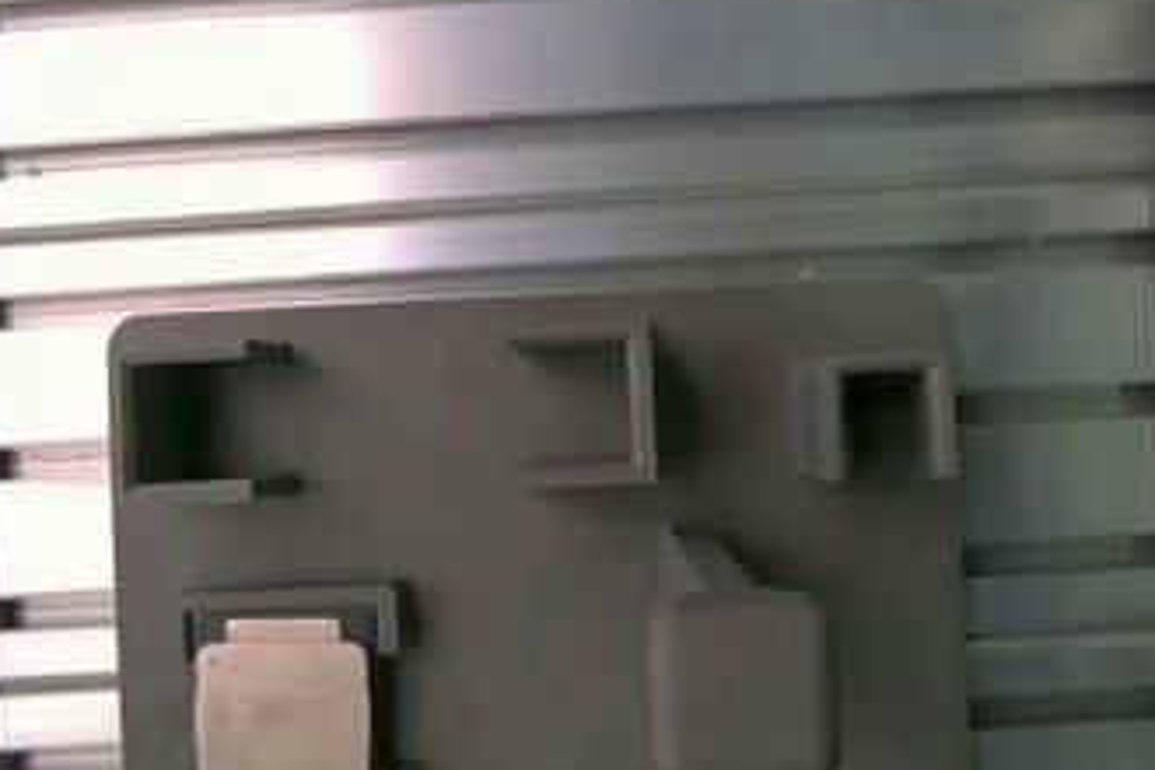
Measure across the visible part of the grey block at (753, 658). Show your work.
Real size ≈ 2.8 cm
Opposite edges: (649, 658), (827, 658)
Size in pixels = 827 − 649 = 178 px
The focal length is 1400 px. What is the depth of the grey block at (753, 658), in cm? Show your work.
Distance = focal length × real size / size in pixels = 1400 × 2.8 / 178 = 22.0 cm
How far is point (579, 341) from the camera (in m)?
0.325
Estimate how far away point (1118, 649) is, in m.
0.362
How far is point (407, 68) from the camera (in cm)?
36.9
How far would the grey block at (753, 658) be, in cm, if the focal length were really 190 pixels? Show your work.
Distance = focal length × real size / size in pixels = 190 × 2.8 / 178 = 3.0 cm
